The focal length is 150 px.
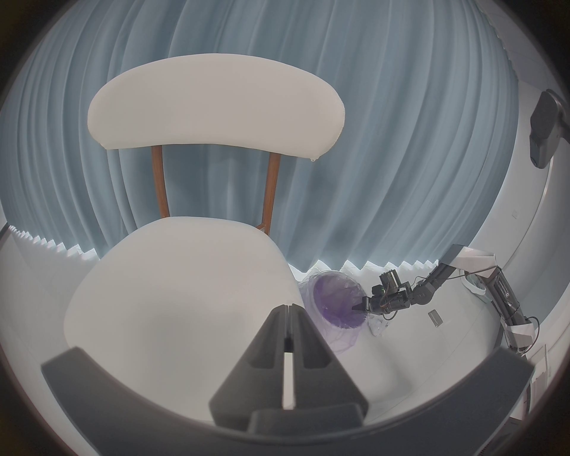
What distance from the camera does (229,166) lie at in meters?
0.422

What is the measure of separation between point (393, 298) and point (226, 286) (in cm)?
45.9

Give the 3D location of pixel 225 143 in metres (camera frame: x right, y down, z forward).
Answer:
(-0.130, -0.185, 0.296)

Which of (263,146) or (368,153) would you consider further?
(368,153)

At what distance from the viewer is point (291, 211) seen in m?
0.573

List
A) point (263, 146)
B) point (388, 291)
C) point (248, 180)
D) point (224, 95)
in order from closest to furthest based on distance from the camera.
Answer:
point (224, 95) → point (263, 146) → point (388, 291) → point (248, 180)

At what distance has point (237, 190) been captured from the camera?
47.5cm

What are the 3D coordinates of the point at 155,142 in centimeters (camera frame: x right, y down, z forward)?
(-27.8, -18.4, 23.9)

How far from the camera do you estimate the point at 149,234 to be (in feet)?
0.859

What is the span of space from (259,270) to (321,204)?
0.417 meters

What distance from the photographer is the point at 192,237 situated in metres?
0.292

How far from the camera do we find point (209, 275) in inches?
9.02

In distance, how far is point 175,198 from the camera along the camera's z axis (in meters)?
0.432

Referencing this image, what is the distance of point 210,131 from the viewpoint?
0.262 meters

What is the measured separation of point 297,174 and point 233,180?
199 millimetres

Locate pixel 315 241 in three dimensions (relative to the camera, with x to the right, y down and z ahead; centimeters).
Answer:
(13.4, 5.8, 67.9)

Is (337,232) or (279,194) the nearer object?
(279,194)

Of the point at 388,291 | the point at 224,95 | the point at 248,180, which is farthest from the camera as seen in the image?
the point at 248,180

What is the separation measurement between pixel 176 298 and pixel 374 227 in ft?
2.938

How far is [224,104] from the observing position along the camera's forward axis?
0.711ft

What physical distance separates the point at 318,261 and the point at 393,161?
65.5 centimetres

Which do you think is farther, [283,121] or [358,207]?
[358,207]

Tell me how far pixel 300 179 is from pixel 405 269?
1.150 metres
